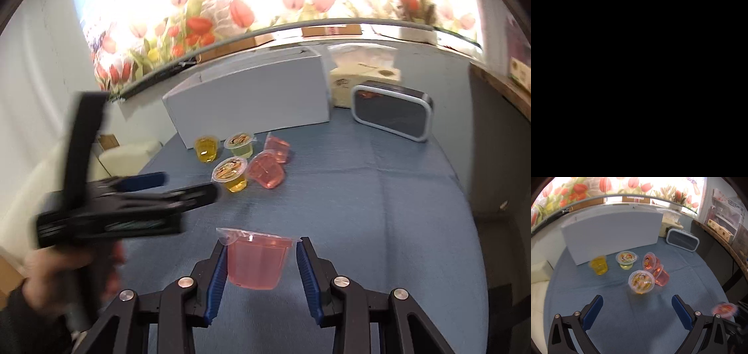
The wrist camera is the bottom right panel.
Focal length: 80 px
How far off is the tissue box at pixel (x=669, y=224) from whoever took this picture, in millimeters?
291 mm from the camera.

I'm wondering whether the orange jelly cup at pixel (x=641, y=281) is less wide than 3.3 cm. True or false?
False.

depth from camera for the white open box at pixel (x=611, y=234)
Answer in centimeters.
Its depth is about 18.8 cm.

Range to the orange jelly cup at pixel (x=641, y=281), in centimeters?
About 14.8 cm from the camera.

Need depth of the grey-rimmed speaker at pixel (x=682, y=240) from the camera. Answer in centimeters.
The depth is 27.7 cm.

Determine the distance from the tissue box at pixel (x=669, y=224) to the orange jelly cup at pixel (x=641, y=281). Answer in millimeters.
It's about 282 mm.

